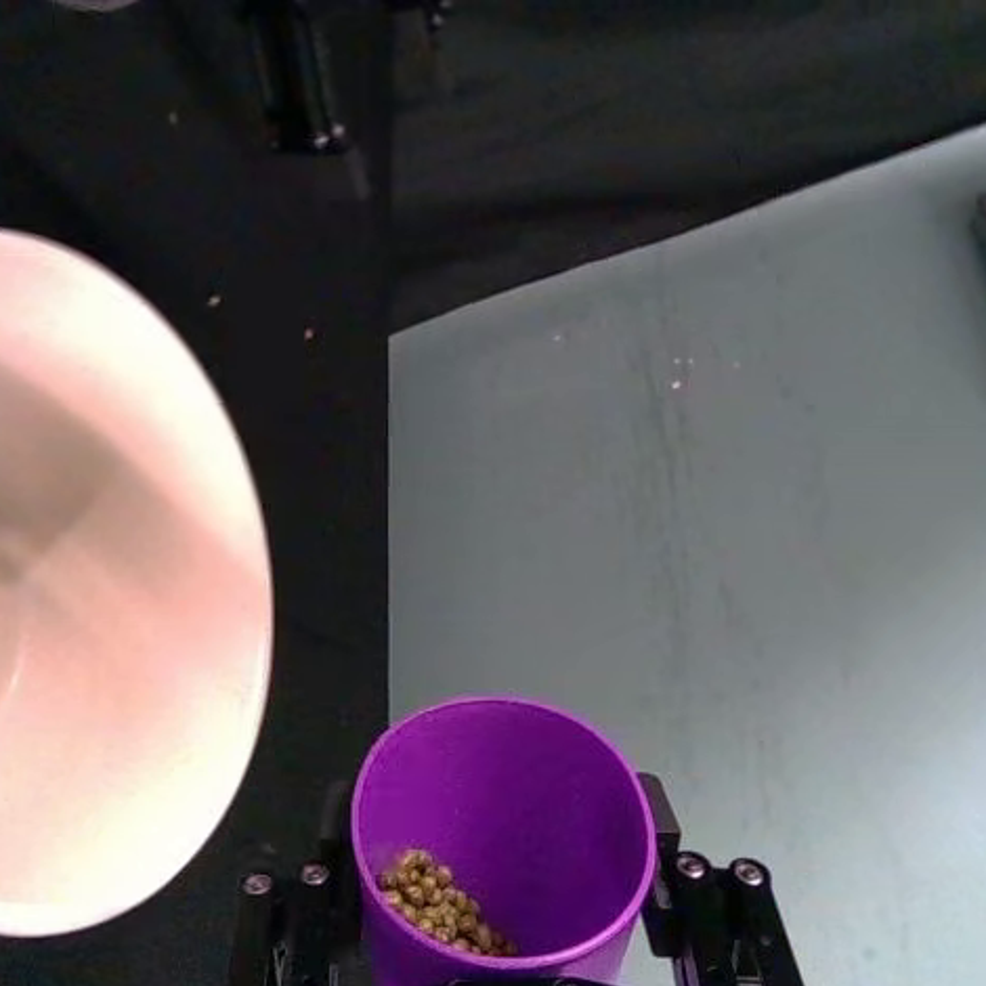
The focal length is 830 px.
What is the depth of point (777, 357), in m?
0.79
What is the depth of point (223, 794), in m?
0.19
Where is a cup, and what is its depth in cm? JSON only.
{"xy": [22, 567], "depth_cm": 22.4}
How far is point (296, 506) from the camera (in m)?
0.42
